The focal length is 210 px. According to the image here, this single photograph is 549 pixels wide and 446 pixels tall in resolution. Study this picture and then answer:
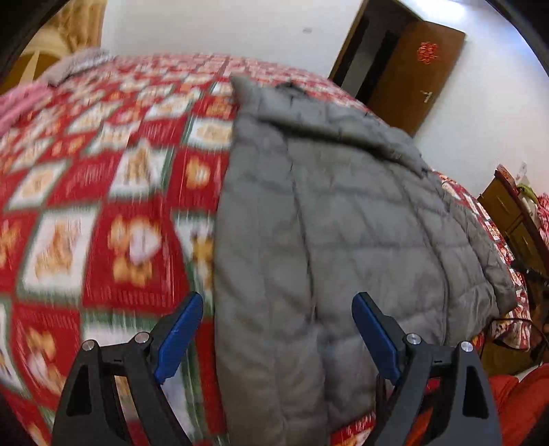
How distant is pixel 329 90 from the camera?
2.506ft

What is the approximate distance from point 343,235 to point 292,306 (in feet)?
0.298

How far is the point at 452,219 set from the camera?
1.007 feet

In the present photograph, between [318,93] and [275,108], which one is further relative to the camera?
[318,93]

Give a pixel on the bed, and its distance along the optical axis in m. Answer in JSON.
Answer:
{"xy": [102, 191], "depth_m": 0.155}

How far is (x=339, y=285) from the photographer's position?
161mm

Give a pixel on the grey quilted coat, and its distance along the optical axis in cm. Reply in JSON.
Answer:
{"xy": [326, 223], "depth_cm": 19.5}

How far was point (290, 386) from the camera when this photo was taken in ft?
0.334

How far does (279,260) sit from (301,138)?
0.208 meters

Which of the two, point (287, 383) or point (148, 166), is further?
point (148, 166)

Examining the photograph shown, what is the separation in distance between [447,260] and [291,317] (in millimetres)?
253

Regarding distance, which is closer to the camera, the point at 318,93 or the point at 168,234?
the point at 168,234

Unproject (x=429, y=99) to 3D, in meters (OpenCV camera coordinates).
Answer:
(1.678, -1.496, 1.489)

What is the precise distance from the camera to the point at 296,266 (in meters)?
0.156

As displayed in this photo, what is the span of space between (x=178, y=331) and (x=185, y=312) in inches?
0.47

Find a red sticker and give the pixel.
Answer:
[427, 51]

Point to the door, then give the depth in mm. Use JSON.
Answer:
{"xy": [411, 79], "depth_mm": 1614}

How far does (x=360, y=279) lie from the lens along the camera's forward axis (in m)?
0.170

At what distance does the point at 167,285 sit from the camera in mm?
133

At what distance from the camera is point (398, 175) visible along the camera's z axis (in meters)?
0.313

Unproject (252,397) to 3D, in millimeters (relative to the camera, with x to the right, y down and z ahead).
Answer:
(-13, 89, 93)
